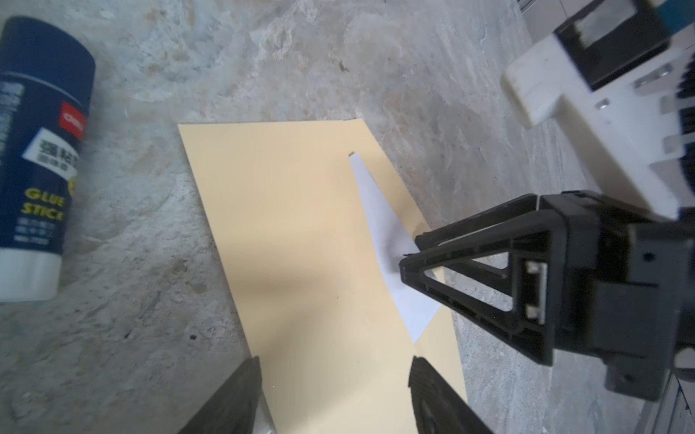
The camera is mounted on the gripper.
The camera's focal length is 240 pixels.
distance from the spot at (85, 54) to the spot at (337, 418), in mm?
Around 202 mm, point to point.

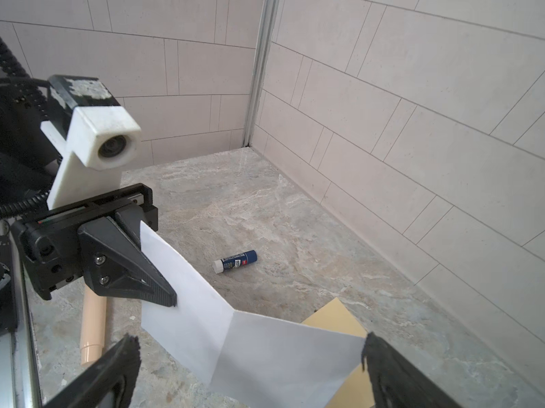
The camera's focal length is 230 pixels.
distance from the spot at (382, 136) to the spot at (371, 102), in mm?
Around 85 mm, point to point.

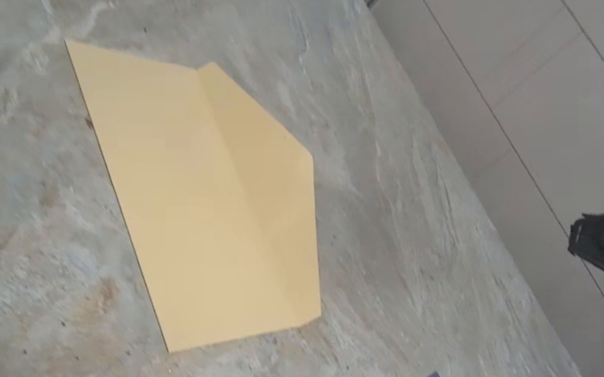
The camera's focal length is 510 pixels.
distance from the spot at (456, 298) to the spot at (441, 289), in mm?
Around 23 mm, point to point.

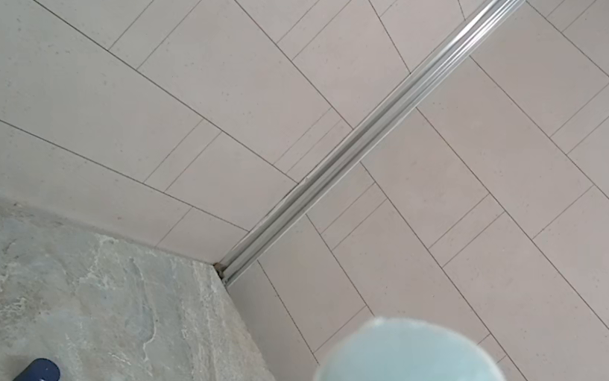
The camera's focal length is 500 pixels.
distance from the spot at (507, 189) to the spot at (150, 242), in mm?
Around 557 mm, point to point.

